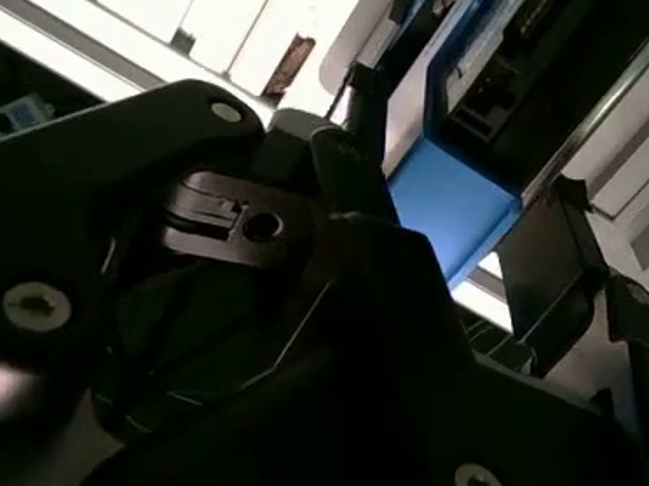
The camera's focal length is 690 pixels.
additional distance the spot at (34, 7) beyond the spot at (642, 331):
0.167m
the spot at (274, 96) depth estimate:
0.281m
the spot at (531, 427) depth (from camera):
0.080m
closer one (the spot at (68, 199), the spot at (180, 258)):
the spot at (68, 199)
